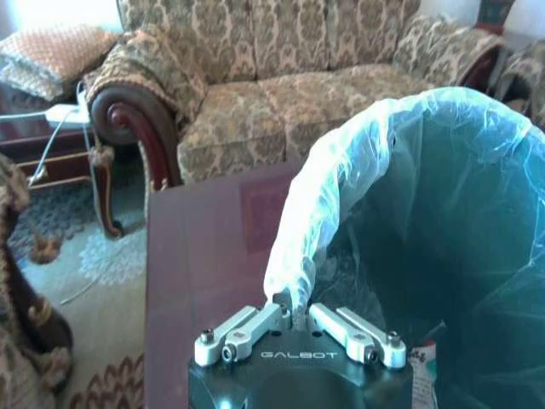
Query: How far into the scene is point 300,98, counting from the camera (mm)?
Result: I'd say 1522 mm.
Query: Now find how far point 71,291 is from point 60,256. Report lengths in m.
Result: They're about 0.228 m apart.
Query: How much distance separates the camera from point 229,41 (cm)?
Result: Roughly 165.9 cm from the viewpoint.
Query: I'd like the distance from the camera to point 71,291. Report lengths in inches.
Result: The depth is 50.3 in.
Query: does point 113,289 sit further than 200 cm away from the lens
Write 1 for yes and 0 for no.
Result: 0
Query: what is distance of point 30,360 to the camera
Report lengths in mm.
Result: Its depth is about 804 mm.
